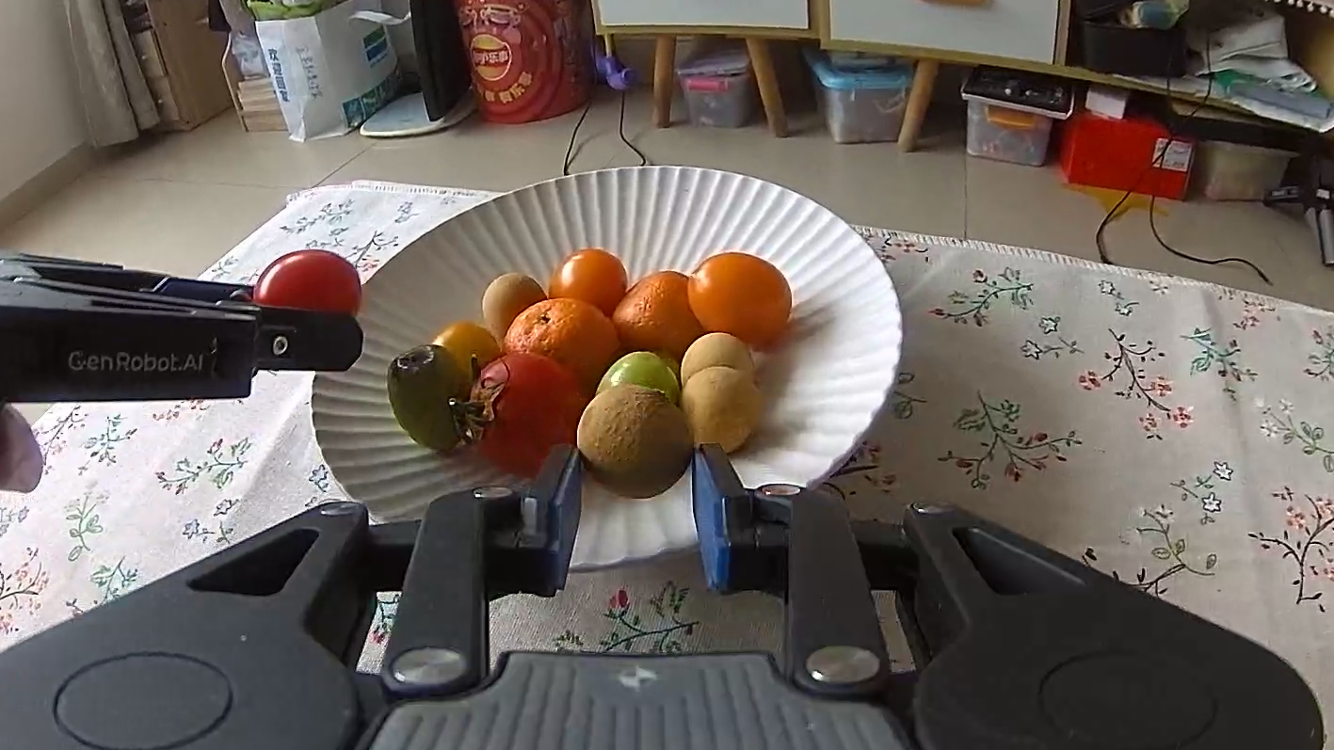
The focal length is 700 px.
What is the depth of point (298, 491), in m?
0.25
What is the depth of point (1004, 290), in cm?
28.5
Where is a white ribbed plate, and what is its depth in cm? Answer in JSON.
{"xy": [664, 217], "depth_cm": 31.1}
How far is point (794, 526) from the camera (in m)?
0.09
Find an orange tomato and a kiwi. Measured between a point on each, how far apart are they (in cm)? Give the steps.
Orange tomato: pixel (590, 277), depth ≈ 26.9 cm
Kiwi: pixel (632, 430), depth ≈ 14.0 cm
Offset in the image plane ≈ 3.8 cm
Depth offset = 26.9 − 14.0 = 12.9 cm
Distance = √(offset in the image plane² + depth offset²) = √(3.8² + 12.9²) = 13.4 cm
